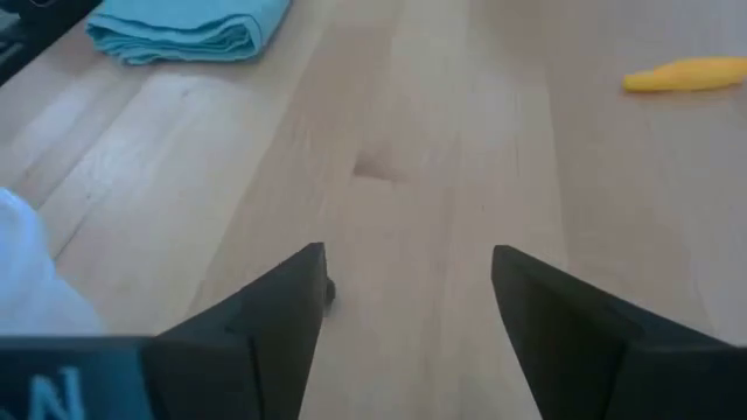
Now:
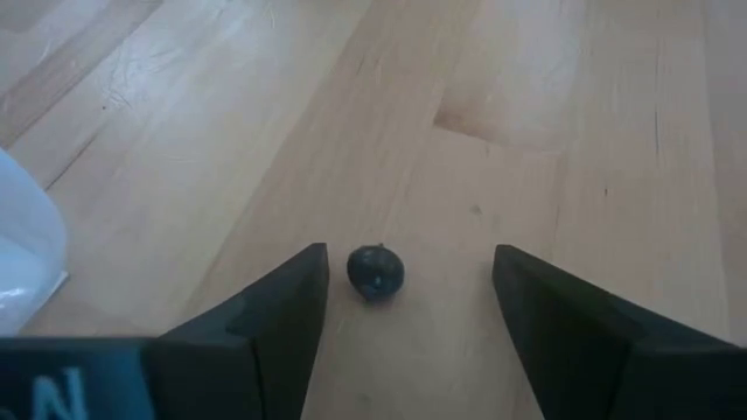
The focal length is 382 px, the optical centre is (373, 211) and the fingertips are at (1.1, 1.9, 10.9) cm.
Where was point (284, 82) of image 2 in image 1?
[234, 155]
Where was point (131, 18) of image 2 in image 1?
[102, 119]
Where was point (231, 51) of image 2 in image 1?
[190, 136]
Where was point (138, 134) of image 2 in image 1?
[119, 213]
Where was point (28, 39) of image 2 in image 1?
[16, 147]
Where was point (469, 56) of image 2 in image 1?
[377, 118]
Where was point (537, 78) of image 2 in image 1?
[427, 129]
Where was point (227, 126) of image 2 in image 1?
[191, 197]
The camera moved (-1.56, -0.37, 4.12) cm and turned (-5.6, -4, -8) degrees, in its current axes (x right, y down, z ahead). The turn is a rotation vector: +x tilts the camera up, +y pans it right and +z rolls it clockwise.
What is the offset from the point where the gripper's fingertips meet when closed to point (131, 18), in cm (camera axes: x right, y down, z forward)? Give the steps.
In image 1: (102, 119)
Lens distortion: small
With the camera's turn undone = (102, 119) rotated by (5.6, 4, 8) degrees = (150, 49)
Disparity in y = 49 − 18 = 31 px
Pixels from centre = 49 − 211 = -162 px
Depth = (focal length × move down − pixels from centre × move ahead) ÷ disparity = (382 × (-0.37) − (-162) × 4.12) ÷ 31 = (-141.34 − (-667.44)) ÷ 31 = 526.1 ÷ 31 = 17.0 cm
Right of the camera ≈ -11.0 cm
Down from the camera ≈ -8.7 cm
Offset = (right, down, depth) − fingertips = (-11.0, -8.7, 17.0) − (1.1, 1.9, 10.9) = (-12.1, -10.6, 6.1) cm
Between the fingers? no
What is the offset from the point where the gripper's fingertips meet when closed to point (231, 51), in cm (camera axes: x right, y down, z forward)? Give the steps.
In image 1: (190, 136)
Lens distortion: small
With the camera's turn undone = (190, 136) rotated by (5.6, 4, 8) degrees = (232, 76)
Disparity in y = 76 − 51 = 25 px
Pixels from centre = 76 − 211 = -135 px
Depth = (focal length × move down − pixels from centre × move ahead) ÷ disparity = (382 × (-0.37) − (-135) × 4.12) ÷ 25 = (-141.34 − (-556.2)) ÷ 25 = 414.86 ÷ 25 = 16.6 cm
Right of the camera = (x − centre x) × depth ÷ focal length = (231 − 373) × 16.6 ÷ 382 = -6.2 cm
Down from the camera = (y − centre y) × depth ÷ focal length = (51 − 211) × 16.6 ÷ 382 = -7.0 cm
Offset = (right, down, depth) − fingertips = (-6.2, -7.0, 16.6) − (1.1, 1.9, 10.9) = (-7.3, -8.9, 5.7) cm
Between the fingers? no
